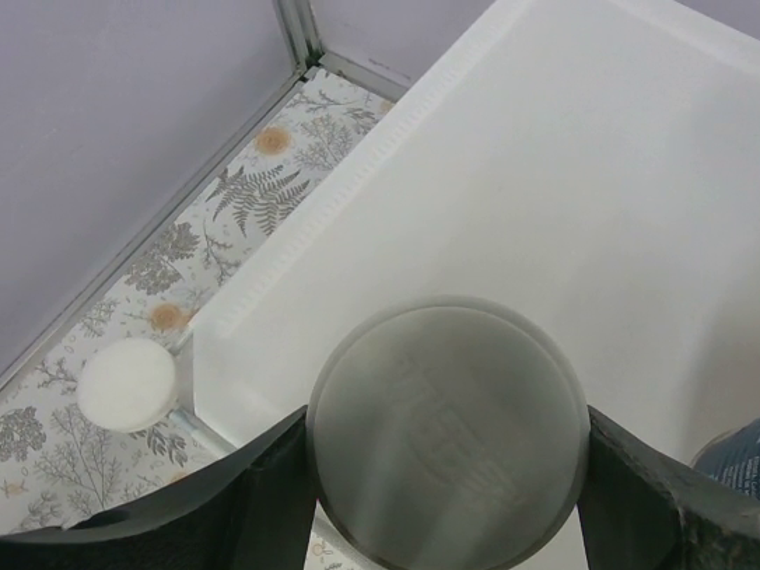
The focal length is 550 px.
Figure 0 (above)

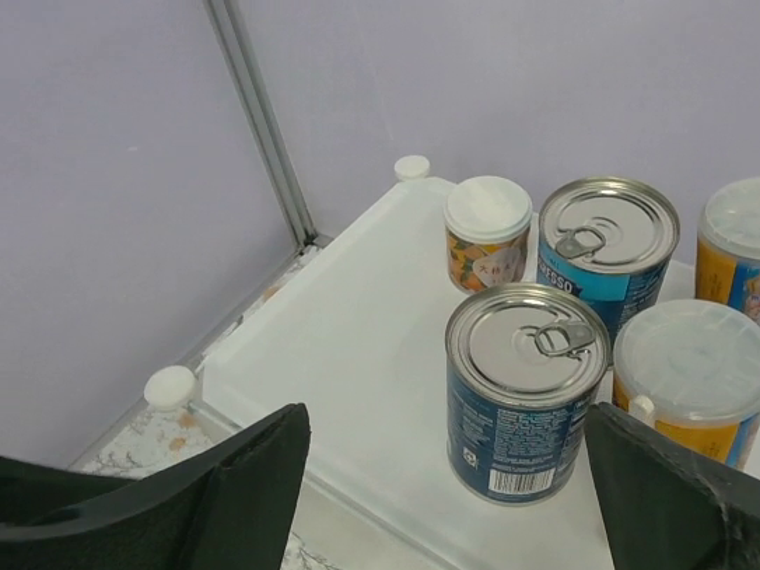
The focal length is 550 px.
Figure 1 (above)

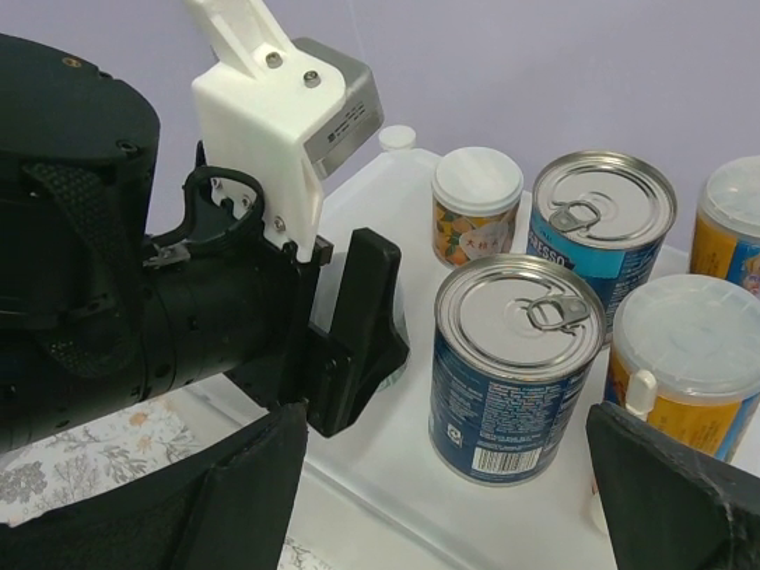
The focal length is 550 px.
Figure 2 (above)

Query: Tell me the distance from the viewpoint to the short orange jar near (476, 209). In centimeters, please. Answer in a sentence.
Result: That's 37.8 cm.
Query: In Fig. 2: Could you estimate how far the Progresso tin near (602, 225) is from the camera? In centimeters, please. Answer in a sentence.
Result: The Progresso tin near (602, 225) sits about 31.9 cm away.
